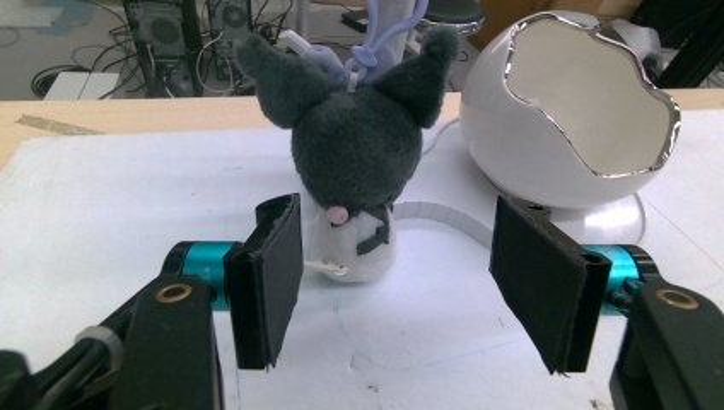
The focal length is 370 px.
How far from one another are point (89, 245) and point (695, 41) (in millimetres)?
1533

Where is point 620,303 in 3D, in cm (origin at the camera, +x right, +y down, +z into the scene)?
(5.0, 1.9, 7.1)

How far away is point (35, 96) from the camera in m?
1.332

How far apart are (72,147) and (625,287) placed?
1.042ft

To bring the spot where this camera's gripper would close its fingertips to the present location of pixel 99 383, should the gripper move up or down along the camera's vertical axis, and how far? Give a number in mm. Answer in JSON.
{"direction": "down", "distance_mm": 20}

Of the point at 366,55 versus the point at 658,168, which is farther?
the point at 658,168

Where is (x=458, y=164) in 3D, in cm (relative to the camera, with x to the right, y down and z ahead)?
(7.4, -3.1, 28.4)

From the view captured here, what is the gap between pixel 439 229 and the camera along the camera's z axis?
0.252 meters

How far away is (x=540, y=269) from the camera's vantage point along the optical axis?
0.267 ft

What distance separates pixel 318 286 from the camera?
0.209 metres

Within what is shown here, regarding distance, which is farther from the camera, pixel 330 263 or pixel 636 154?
pixel 636 154

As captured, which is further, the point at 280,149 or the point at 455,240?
the point at 280,149

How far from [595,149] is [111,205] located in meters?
0.334

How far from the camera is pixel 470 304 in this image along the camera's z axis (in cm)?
21.6

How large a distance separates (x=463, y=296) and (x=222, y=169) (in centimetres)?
18.2

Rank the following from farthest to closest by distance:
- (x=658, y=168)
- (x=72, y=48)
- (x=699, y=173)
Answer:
(x=72, y=48) > (x=699, y=173) > (x=658, y=168)

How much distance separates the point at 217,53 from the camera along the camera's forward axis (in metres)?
1.422

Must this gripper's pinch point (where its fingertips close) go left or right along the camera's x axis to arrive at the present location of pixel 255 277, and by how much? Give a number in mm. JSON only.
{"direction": "left", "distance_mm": 30}

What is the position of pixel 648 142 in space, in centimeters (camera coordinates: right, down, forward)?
(19.0, -4.2, 24.4)

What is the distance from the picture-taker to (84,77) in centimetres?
116.7

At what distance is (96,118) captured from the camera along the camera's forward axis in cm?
30.3

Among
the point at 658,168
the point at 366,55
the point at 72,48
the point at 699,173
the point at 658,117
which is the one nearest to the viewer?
the point at 366,55

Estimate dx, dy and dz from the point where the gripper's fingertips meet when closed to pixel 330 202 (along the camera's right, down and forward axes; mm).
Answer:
(-24, -9, 60)

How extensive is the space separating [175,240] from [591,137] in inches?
11.71

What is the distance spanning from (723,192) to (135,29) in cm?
144.5

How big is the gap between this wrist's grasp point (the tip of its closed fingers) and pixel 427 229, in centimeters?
14.1

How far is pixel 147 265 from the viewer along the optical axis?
0.202 metres
